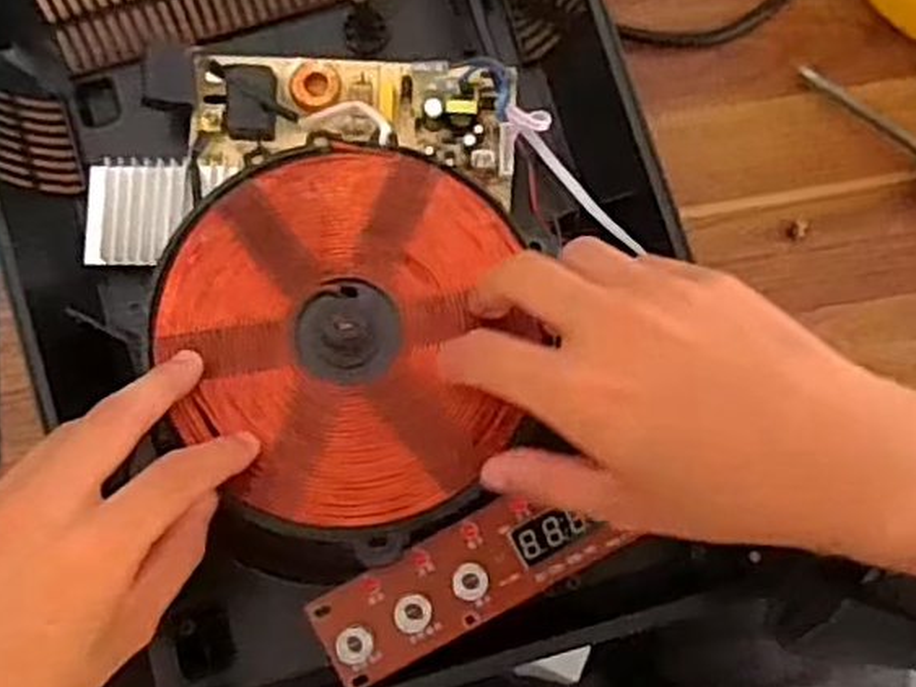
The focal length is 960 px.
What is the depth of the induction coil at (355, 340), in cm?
37.8
